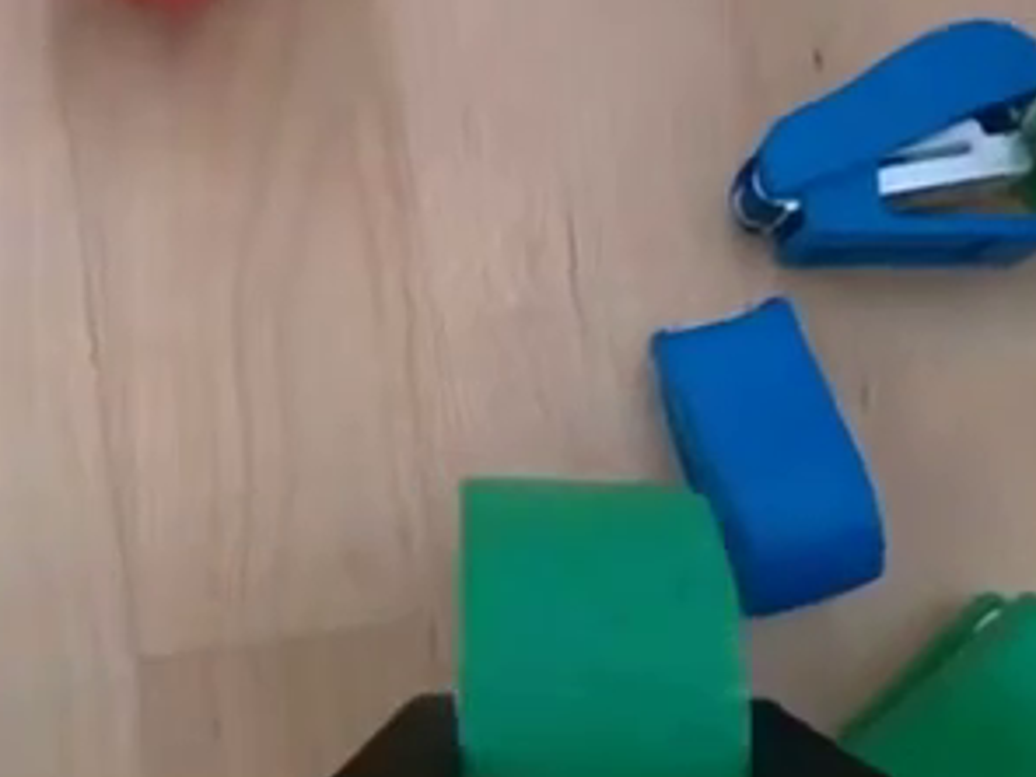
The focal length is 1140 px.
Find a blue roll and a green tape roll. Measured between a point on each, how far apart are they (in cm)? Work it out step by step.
Blue roll: at (761, 435), depth: about 13.6 cm
Green tape roll: at (607, 673), depth: about 9.4 cm
Offset across the image: about 3.3 cm
Depth offset = 13.6 - 9.4 = 4.2 cm
Straight-line distance = sqrt(offset across the image^2 + depth offset^2) = sqrt(3.3^2 + 4.2^2) = 5.3 cm
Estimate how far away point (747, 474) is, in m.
0.14
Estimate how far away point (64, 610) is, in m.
0.15
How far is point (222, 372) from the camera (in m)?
0.15
